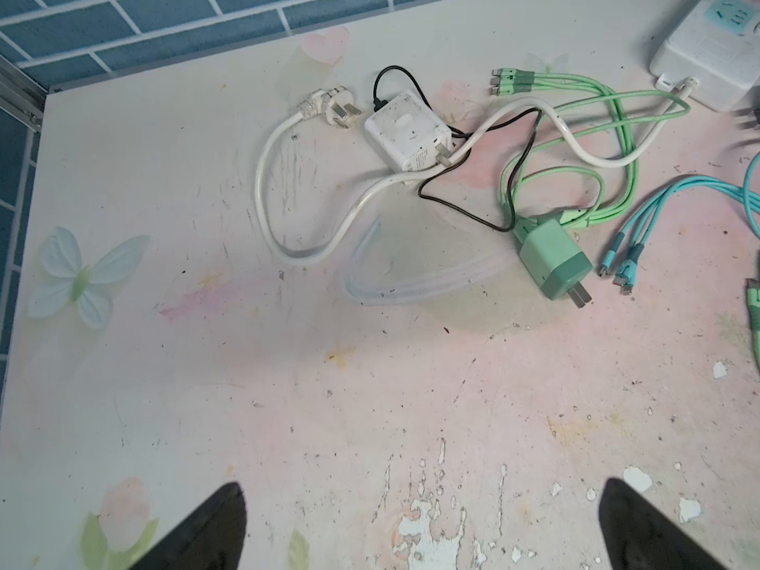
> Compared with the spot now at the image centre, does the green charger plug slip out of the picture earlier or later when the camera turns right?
Later
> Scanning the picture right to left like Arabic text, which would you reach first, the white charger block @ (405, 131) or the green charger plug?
The green charger plug
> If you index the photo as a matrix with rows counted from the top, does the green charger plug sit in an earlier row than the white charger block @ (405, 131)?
No
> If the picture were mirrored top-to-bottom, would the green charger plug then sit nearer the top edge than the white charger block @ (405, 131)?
Yes
